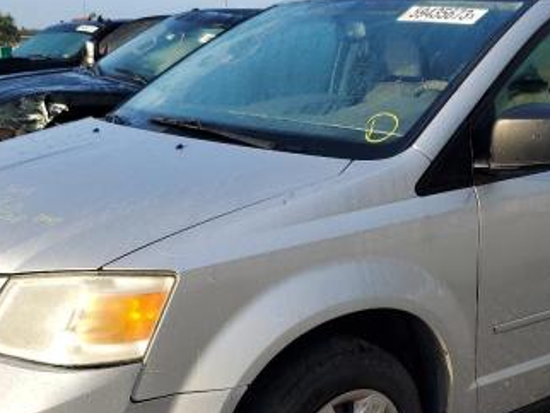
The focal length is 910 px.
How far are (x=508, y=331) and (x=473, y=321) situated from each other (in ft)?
0.65

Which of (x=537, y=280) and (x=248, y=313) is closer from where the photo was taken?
(x=248, y=313)

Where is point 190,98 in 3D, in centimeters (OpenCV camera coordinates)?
(-32, -41, 350)

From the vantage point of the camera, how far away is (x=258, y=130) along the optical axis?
3.02 metres

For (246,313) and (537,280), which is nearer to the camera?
(246,313)

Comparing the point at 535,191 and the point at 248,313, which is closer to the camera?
the point at 248,313

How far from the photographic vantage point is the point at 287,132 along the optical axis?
2958 millimetres

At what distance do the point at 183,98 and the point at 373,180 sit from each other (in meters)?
1.18

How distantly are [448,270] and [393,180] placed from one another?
1.08 feet

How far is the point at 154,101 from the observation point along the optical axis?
143 inches

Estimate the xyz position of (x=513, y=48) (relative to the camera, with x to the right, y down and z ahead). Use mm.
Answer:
(780, -518, 2969)

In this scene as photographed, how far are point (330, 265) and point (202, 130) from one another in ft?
2.91

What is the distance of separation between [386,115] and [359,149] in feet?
0.72

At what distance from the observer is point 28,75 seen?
6842 mm

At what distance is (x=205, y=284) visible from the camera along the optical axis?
2224 millimetres

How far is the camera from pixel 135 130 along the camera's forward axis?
10.8 ft

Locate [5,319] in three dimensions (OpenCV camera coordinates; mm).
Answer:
(-639, 272, 2221)

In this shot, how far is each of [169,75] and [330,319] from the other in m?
1.77

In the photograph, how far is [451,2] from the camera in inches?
131

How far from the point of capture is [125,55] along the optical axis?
7.56 m

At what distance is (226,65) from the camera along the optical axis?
144 inches
